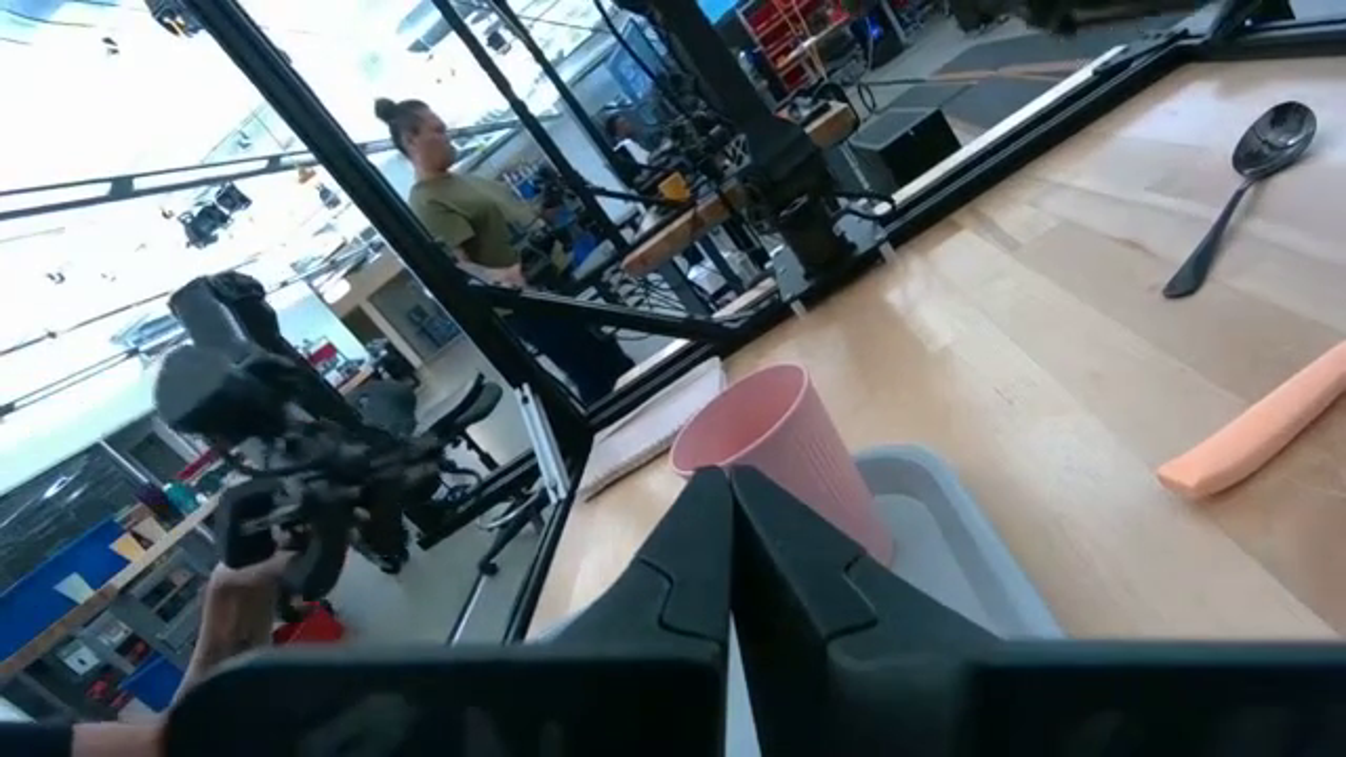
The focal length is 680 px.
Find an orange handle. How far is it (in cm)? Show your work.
Pixel: (1227, 459)
Endpoints: (1249, 408), (1279, 451)
Size in the image = √((1279 - 1249)² + (451 - 408)²) = 52 px
Actual size ≈ 1.9 cm
Distance from the camera = focal length × actual size / size in the image = 680 × 1.9 / 52 = 24.8 cm
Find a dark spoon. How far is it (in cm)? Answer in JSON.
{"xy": [1277, 137], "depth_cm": 40.9}
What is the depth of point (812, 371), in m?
0.60
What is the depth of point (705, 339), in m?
0.79
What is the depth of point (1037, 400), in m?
0.38
